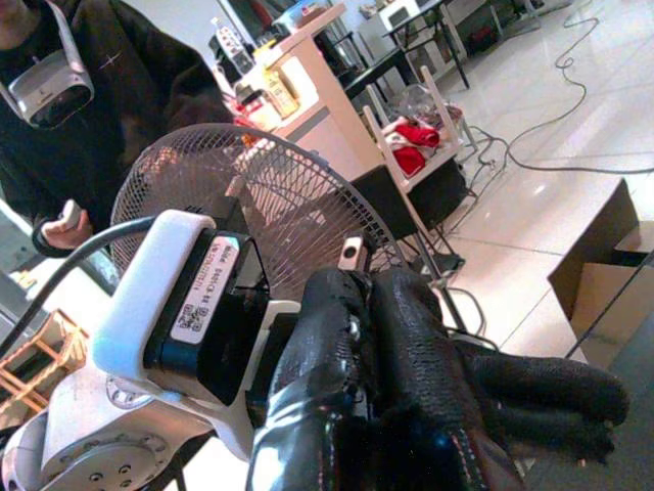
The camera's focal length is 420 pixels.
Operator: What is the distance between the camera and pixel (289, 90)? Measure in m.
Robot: 1.451m
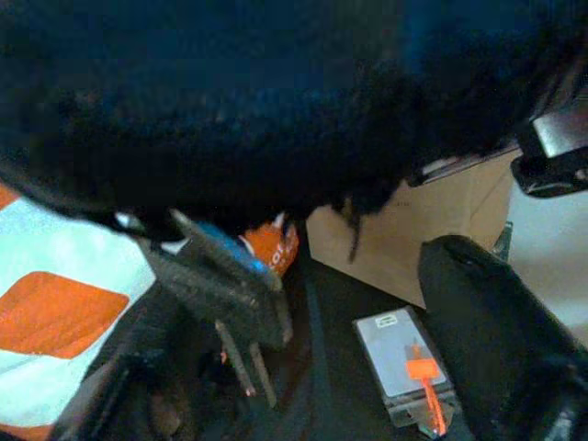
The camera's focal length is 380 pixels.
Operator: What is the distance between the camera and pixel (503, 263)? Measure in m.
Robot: 0.073m
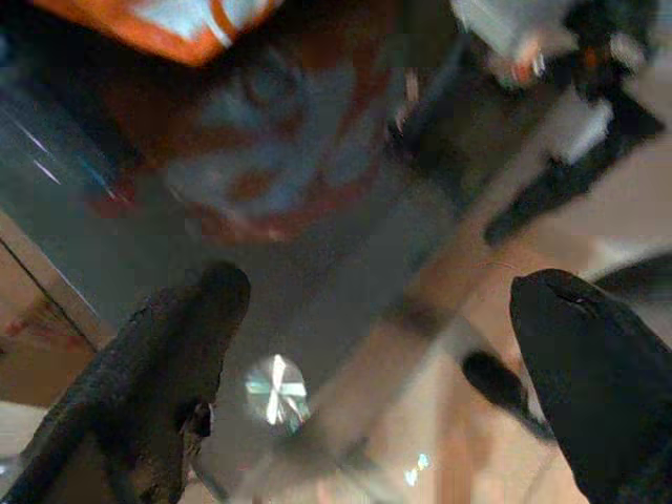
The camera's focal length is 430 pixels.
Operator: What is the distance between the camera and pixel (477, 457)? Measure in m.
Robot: 0.669m
